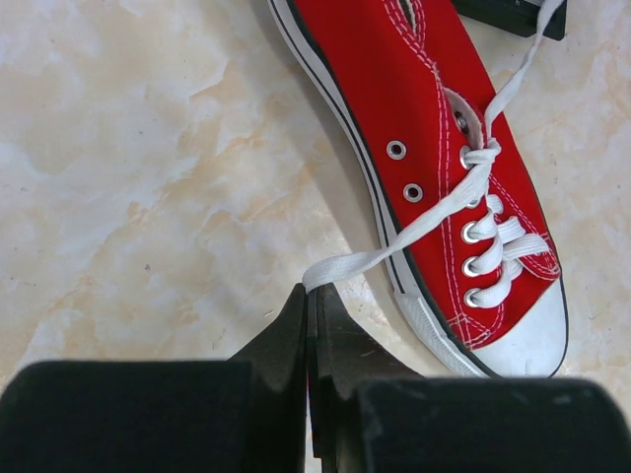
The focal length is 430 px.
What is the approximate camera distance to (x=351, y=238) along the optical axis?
0.217m

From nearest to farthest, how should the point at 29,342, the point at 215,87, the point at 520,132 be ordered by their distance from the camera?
the point at 29,342, the point at 215,87, the point at 520,132

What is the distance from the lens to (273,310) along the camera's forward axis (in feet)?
0.663

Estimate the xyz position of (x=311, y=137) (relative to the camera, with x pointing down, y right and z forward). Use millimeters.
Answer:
(-49, -2, 212)

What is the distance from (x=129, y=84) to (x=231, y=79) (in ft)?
0.147

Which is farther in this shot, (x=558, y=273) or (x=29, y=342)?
(x=558, y=273)

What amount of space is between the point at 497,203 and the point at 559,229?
0.101 m

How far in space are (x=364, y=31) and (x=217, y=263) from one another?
11.5 cm

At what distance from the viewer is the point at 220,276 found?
195 mm

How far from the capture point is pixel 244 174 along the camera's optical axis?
0.200 m

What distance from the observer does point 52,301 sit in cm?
17.3

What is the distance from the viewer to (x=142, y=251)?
0.185m

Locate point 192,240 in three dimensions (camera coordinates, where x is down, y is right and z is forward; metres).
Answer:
(0.002, -0.055, 0.192)

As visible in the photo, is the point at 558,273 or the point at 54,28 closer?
the point at 54,28

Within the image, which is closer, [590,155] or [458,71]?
[458,71]

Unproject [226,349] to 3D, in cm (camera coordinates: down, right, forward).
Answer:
(5.2, -4.1, 19.5)

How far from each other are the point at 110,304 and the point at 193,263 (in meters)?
0.038

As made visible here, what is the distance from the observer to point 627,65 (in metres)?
0.288

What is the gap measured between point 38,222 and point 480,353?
7.93 inches

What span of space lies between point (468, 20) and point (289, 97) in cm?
12.2

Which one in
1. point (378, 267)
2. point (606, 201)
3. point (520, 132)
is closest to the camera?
point (378, 267)

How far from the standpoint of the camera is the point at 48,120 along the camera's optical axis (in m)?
0.175

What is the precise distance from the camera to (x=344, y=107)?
7.18 inches
